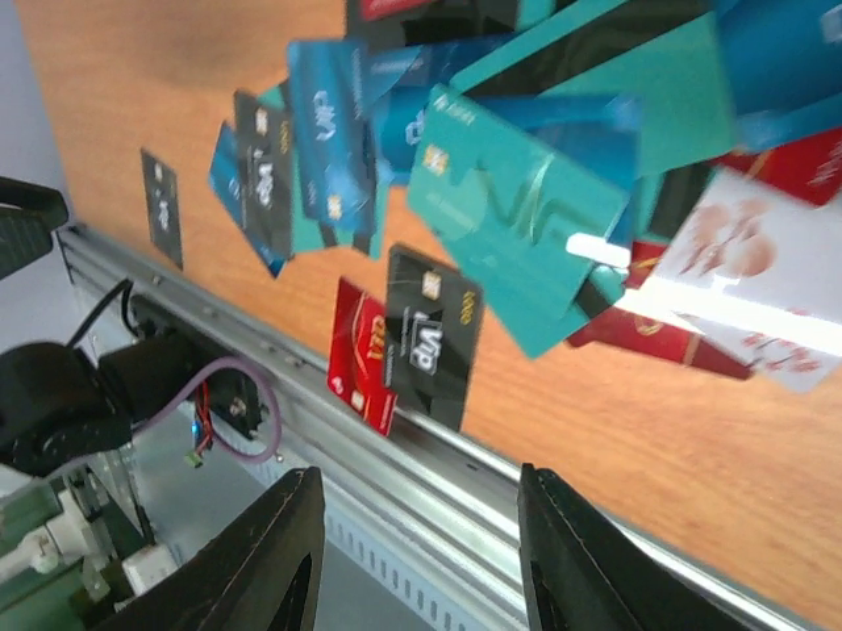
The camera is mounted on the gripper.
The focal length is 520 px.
Q: The gripper should line up with the teal card at (507, 203); which way should it move sideways?
A) left
B) right
A: B
Q: Taking the red card at (355, 367) as the fixed target, in which direction, right or left, must the teal card at (507, 203) travel within the frame?
A) right
B) left
A: B
Q: Does the black VIP credit card at (434, 305) lie more than 1.3 centimeters from the gripper's line of approach?
A) Yes
B) No
A: A
Q: Would the fingertips overshoot the level of the teal card at (507, 203) were the gripper moved 8 centimeters forward along its axis?
A) Yes
B) No
A: B
